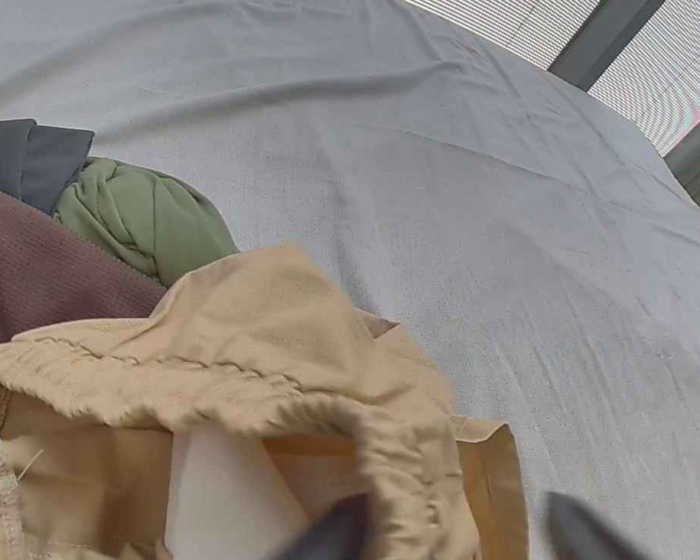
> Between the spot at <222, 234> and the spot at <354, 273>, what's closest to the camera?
the spot at <222, 234>
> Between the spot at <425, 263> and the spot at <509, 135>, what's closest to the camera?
the spot at <425, 263>
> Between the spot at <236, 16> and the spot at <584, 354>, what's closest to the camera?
the spot at <584, 354>
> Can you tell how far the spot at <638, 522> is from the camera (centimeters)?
25.2 centimeters
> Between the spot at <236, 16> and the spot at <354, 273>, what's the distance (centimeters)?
41.3 centimeters
